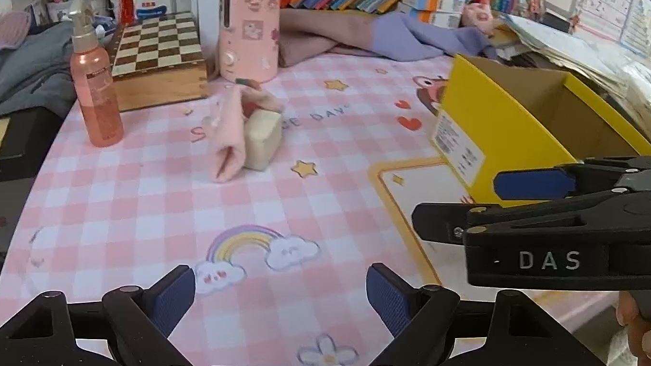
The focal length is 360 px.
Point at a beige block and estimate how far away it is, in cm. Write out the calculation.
Pixel: (263, 140)
Opposite edges: (261, 171), (264, 109)
Size in pixels = sqrt((264 - 261)^2 + (171 - 109)^2) = 62 px
True size: about 6.2 cm
Distance = focal length * true size / size in pixels = 360 * 6.2 / 62 = 36.0 cm
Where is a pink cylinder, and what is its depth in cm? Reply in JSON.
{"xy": [250, 24], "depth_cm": 42.6}
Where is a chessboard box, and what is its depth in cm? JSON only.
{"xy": [159, 57], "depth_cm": 44.0}
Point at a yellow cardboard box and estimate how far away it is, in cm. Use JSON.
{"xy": [516, 122], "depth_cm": 26.7}
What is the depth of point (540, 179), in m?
0.17
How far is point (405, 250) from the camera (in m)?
0.29
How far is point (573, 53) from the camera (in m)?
0.53
